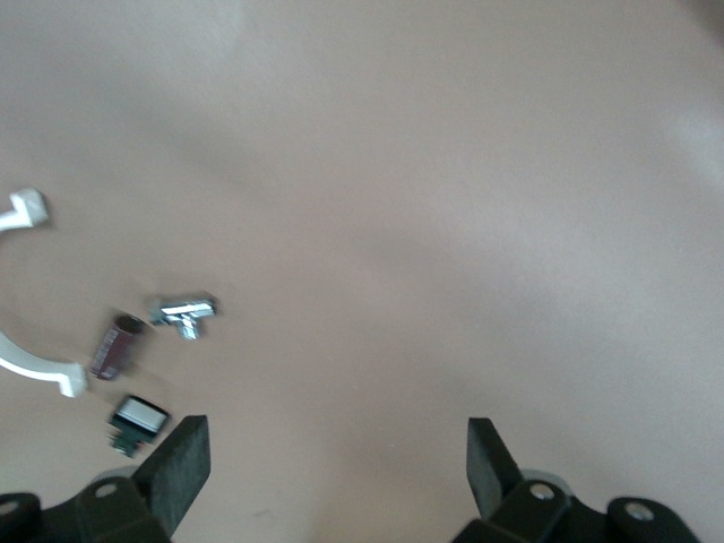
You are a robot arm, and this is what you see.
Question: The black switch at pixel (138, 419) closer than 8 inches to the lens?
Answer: No.

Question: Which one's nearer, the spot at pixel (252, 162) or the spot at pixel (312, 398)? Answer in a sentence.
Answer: Between the spot at pixel (312, 398) and the spot at pixel (252, 162), the nearer to the camera turns out to be the spot at pixel (252, 162).

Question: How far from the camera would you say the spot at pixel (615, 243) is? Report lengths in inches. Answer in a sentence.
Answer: Seen from the camera, the spot at pixel (615, 243) lies at a depth of 17 inches.

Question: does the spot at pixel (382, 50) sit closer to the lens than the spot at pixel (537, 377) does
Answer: Yes.

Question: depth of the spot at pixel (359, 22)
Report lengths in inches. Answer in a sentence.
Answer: Looking through the camera, the spot at pixel (359, 22) is about 14 inches away.

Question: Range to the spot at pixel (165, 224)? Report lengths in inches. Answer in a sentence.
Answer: The camera sees the spot at pixel (165, 224) at a depth of 16 inches.

